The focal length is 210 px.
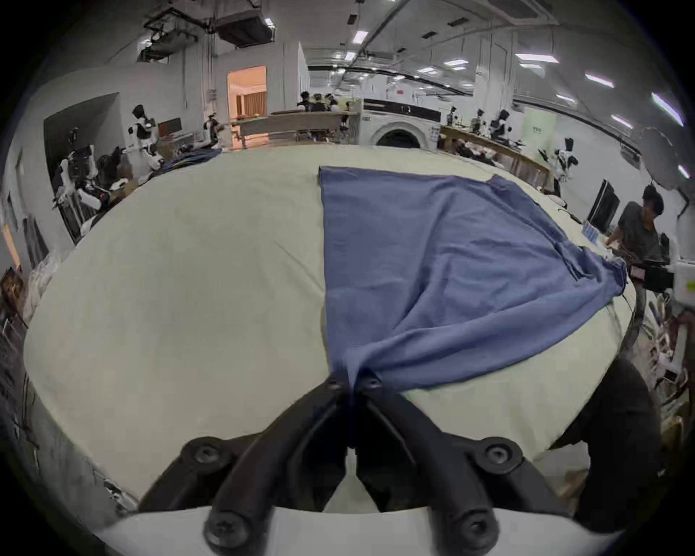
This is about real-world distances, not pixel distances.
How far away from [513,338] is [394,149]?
90.5cm

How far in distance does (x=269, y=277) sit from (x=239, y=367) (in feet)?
0.286

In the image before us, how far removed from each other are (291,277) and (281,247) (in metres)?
0.050

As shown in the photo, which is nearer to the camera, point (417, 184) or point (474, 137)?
point (417, 184)

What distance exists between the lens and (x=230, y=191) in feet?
1.103

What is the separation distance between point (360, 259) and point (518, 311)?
17.8 centimetres

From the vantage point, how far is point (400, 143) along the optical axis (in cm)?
122.6

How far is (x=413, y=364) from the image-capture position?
0.144 meters

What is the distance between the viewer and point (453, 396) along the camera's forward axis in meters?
0.120

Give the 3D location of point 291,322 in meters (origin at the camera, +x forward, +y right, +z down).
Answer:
(0.149, -0.042, 0.033)

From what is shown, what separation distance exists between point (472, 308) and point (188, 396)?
0.794ft

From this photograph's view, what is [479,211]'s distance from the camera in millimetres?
314

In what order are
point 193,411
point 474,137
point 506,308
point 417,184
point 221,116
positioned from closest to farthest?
1. point 193,411
2. point 506,308
3. point 417,184
4. point 474,137
5. point 221,116

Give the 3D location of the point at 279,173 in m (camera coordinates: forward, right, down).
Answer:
(0.412, -0.154, -0.238)

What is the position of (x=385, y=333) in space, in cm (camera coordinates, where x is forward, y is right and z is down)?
(15.6, 3.0, 4.3)

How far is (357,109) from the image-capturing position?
43.21 inches

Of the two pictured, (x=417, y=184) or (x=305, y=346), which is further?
(x=417, y=184)

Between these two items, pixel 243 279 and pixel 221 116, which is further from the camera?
pixel 221 116

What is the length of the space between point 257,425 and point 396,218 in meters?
0.272

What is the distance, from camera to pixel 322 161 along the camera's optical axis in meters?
0.506

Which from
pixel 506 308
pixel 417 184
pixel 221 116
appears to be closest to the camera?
pixel 506 308

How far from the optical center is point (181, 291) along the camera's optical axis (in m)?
0.159

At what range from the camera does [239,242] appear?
0.217 meters
